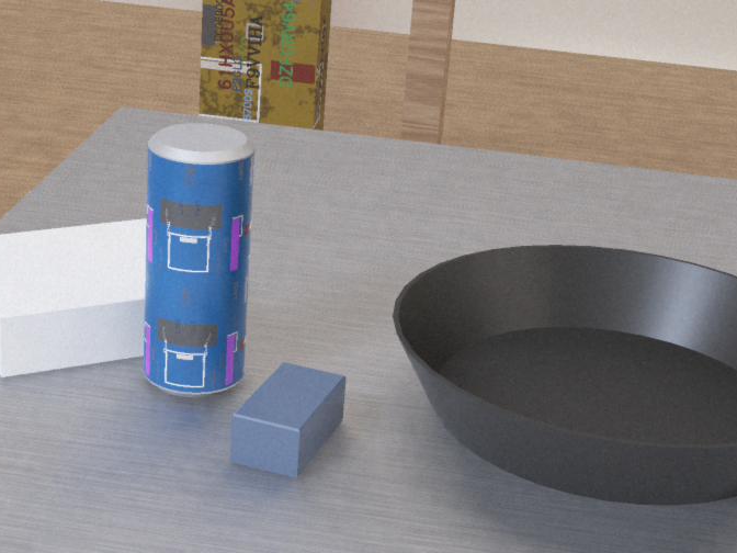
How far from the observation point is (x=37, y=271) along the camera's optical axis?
0.826 m

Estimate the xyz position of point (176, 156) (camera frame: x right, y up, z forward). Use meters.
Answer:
(-0.093, 0.058, 0.728)

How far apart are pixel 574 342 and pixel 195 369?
0.750 feet

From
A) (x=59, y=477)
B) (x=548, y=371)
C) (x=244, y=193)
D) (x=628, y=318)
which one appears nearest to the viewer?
(x=59, y=477)

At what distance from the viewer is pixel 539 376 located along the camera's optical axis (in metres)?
0.824

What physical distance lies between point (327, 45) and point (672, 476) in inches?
66.67

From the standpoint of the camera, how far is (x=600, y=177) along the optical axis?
1.156 m

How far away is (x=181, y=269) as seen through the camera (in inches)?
29.47

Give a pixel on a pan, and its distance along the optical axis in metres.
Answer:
(625, 372), 0.838 metres

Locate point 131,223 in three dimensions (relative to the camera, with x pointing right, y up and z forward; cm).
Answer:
(-14.2, 3.2, 90.1)

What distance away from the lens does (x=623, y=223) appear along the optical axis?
1067 mm

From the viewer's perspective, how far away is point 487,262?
0.874 meters

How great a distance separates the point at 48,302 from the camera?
79.0cm

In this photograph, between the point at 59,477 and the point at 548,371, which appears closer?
the point at 59,477

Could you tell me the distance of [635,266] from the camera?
0.891 m

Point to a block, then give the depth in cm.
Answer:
(287, 419), 71.2 cm

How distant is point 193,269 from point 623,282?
0.277 metres

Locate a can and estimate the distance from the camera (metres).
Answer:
[197, 258], 0.746 metres

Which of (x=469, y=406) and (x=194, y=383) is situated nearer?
(x=469, y=406)

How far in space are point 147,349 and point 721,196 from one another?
528 millimetres

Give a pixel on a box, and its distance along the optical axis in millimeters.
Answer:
(54, 295), 799 millimeters
